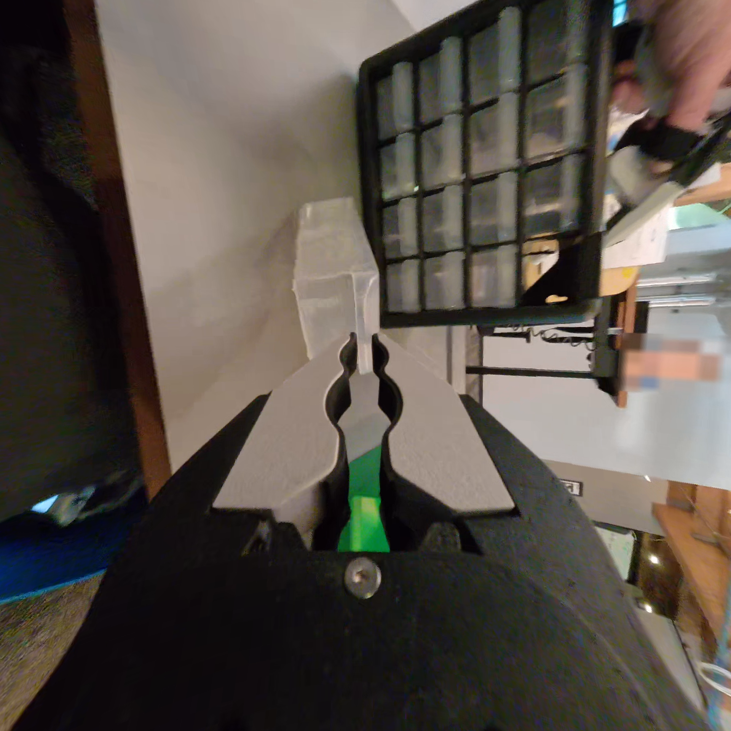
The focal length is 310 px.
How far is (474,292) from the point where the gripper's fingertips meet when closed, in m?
0.191

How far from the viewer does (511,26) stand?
245 millimetres

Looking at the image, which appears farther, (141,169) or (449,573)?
(141,169)

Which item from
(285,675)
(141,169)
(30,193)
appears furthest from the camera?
(141,169)

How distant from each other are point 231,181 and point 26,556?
2.064 feet

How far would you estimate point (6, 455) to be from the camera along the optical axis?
0.148 m

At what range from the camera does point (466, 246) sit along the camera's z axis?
0.294m

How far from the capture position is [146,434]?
0.173m

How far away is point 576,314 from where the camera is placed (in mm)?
255

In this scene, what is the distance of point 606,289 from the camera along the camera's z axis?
1.745 feet

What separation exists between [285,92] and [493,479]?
0.991 feet

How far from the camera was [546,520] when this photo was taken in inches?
2.43

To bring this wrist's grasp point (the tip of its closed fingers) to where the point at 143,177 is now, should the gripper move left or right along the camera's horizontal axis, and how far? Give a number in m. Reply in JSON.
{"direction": "left", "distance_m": 0.112}

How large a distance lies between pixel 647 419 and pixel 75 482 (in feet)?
16.950

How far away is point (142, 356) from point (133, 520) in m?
0.636

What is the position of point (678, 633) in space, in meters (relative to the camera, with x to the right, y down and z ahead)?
(5.004, 4.286, 4.901)

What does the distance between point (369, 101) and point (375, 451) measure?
0.374m

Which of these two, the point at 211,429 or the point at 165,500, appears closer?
the point at 165,500

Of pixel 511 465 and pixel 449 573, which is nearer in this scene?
pixel 449 573

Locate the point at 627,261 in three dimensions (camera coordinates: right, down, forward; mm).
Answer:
(451, -179, 528)

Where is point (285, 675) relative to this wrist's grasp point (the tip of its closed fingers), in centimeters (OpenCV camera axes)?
(-1.1, 5.5, -11.3)

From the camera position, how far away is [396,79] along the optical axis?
0.292m

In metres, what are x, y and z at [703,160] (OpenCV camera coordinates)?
(0.249, -0.151, 0.226)

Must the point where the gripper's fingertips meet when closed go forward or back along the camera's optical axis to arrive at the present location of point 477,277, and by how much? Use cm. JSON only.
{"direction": "forward", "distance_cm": 14.5}

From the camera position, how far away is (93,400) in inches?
6.60

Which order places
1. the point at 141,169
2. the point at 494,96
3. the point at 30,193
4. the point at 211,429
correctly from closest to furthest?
1. the point at 30,193
2. the point at 141,169
3. the point at 211,429
4. the point at 494,96

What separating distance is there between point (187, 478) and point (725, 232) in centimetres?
460.6
